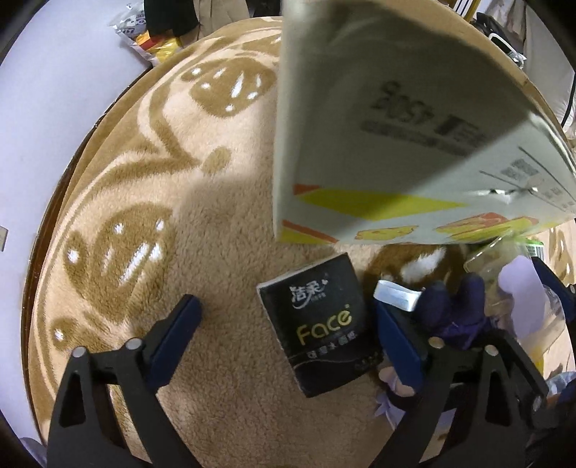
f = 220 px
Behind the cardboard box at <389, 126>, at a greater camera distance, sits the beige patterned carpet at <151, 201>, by 0.109 m.
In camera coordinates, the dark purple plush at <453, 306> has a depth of 0.077 m.
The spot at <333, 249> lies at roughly 0.126 m from the camera.
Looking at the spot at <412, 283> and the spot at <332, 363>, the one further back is the spot at <412, 283>.
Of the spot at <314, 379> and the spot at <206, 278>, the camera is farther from the spot at <206, 278>.
